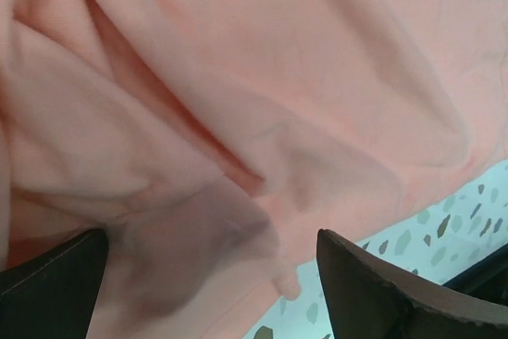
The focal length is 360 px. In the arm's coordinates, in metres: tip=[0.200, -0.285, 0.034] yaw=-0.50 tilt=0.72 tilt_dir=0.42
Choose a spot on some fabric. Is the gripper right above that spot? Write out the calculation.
Fabric: at (206, 105)
Going straight down, the gripper lands at: (202, 229)
Error right in the picture ≈ 0.006 m
Error up in the picture ≈ 0.051 m
Picture right, in the arm's axes = (cos(yaw), sin(yaw)) = (cos(-0.50), sin(-0.50)) = (0.878, -0.479)
Picture up, in the arm's axes = (-sin(yaw), cos(yaw)) = (0.479, 0.878)
Move = error right * picture right + error up * picture up = 0.006 * (0.878, -0.479) + 0.051 * (0.479, 0.878) = (0.030, 0.042) m
New position = tip + move = (0.200, -0.285) + (0.030, 0.042) = (0.230, -0.243) m
Length of the move = sqrt(0.030^2 + 0.042^2) = 0.052 m
Lined up (within 0.02 m)? 0.052 >= 0.02, so no
